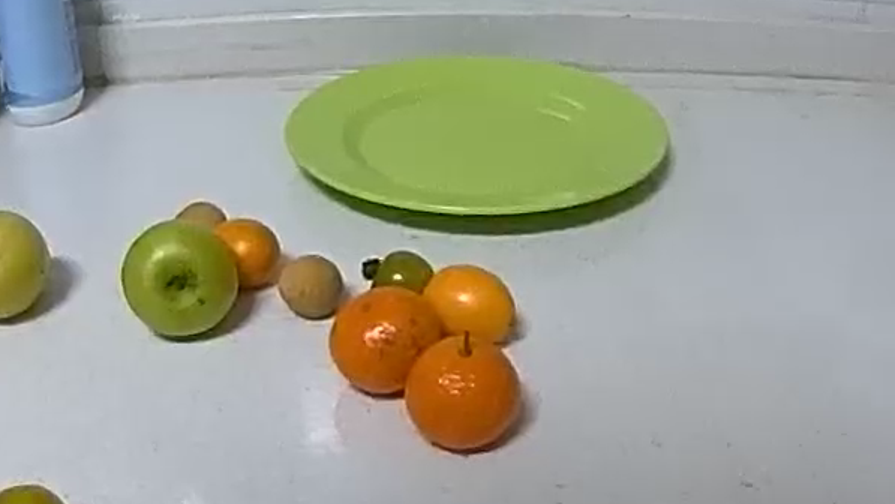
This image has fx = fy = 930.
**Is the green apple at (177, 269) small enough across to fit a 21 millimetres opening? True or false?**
False.

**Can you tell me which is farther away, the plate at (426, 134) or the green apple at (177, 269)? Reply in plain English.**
The plate is further.

